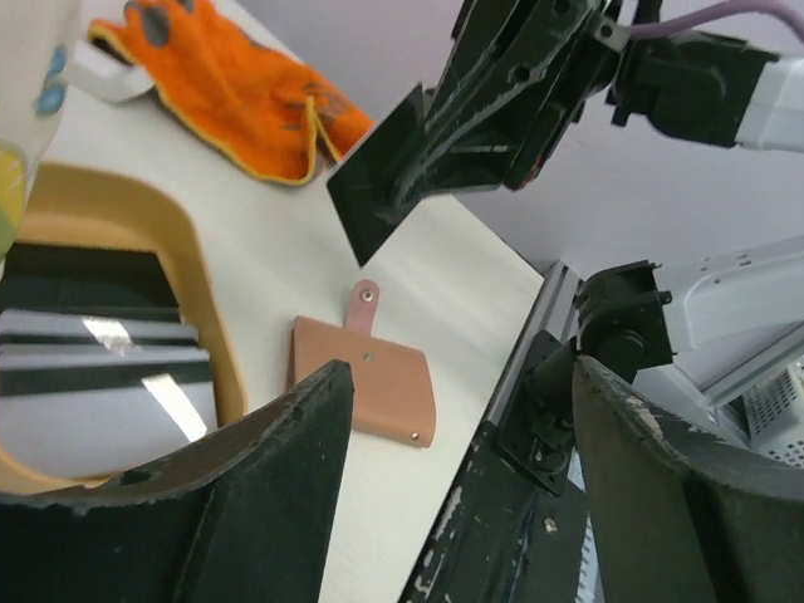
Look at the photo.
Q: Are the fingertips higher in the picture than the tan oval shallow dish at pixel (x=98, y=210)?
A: No
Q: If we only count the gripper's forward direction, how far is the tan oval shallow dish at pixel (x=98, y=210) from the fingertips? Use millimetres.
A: 166 mm
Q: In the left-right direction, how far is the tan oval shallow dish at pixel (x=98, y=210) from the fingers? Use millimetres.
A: Left 216 mm
